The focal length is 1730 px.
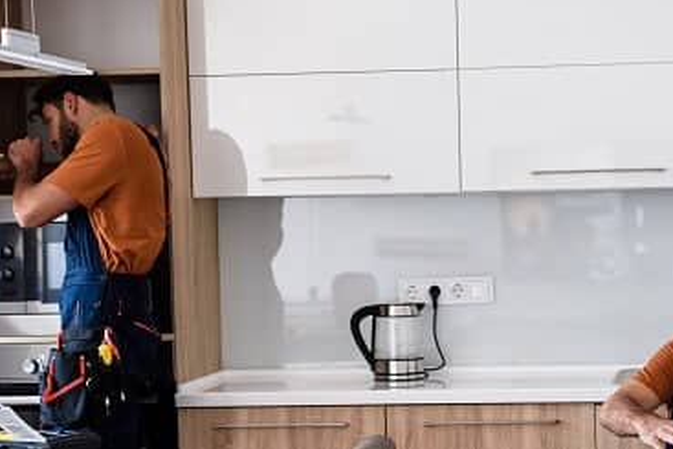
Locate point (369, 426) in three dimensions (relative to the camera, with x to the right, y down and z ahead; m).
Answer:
(0.09, 0.54, 4.63)

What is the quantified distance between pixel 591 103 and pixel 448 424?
0.96 m

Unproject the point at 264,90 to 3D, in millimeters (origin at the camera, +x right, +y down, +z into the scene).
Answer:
(-196, -370, 4880)

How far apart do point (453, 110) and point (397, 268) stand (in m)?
0.61

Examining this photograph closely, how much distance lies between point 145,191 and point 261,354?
0.85 m

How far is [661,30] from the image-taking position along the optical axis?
15.3ft

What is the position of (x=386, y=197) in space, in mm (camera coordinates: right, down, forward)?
(148, -81, 5168)

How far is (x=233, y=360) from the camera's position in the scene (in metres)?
5.27

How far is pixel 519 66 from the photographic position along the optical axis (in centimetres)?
475

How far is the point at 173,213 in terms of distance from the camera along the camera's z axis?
484 centimetres

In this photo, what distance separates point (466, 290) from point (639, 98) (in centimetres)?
82

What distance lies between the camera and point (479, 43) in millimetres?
4764

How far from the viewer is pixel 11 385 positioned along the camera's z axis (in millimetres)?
4714

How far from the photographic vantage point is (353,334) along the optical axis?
5.08 m

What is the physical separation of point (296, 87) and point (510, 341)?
99cm

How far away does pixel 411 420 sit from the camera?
4.61 m

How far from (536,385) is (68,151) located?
140 centimetres

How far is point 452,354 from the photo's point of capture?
514 cm
